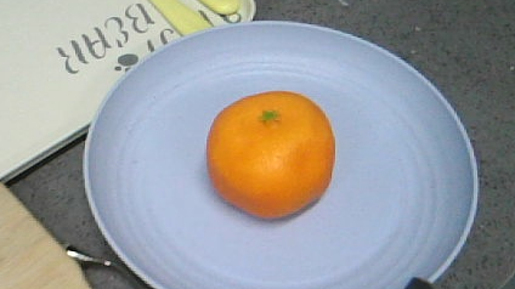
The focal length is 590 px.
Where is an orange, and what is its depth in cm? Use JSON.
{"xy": [271, 156], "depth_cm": 31.1}
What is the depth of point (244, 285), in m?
0.33
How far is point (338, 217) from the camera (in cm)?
35.4
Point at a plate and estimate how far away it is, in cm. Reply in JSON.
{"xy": [399, 198], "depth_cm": 35.8}
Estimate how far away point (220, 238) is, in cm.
35.0
